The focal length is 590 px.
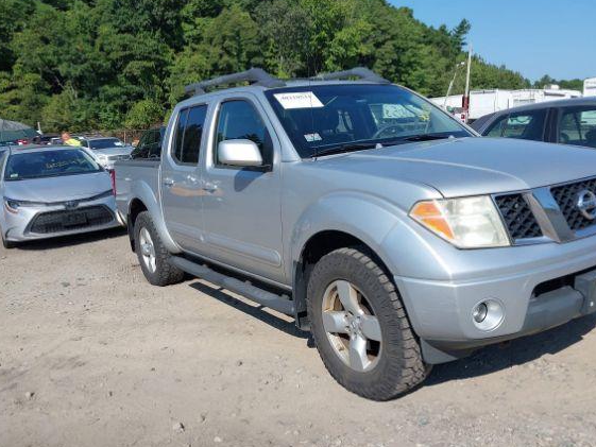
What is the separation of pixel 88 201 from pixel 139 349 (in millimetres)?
5017

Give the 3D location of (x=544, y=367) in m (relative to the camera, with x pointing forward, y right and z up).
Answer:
(3.67, 1.53, -0.90)

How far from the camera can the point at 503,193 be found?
114 inches

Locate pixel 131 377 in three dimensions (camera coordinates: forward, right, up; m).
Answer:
(4.08, -1.14, -1.05)

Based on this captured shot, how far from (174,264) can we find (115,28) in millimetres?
67066

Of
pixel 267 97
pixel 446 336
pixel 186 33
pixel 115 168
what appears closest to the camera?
pixel 446 336

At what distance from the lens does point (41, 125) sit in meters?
58.0

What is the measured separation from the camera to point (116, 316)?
5415 mm

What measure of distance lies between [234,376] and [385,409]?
1111 millimetres

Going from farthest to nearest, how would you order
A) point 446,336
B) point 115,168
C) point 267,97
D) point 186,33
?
point 186,33
point 115,168
point 267,97
point 446,336

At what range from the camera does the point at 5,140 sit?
31.7 meters

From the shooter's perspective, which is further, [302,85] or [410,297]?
[302,85]

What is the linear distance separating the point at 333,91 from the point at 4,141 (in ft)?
103

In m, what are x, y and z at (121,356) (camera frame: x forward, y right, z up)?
(4.47, -1.31, -0.99)

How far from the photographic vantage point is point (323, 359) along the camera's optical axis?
12.1 feet

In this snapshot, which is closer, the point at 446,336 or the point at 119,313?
the point at 446,336

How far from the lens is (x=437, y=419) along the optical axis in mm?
3189

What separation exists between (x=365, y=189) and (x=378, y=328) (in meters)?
0.76

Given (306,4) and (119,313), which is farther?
(306,4)

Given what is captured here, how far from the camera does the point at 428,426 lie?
3.13 meters

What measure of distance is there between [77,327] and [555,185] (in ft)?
13.3

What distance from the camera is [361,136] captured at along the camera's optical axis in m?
4.06

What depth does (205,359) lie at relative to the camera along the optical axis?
169 inches
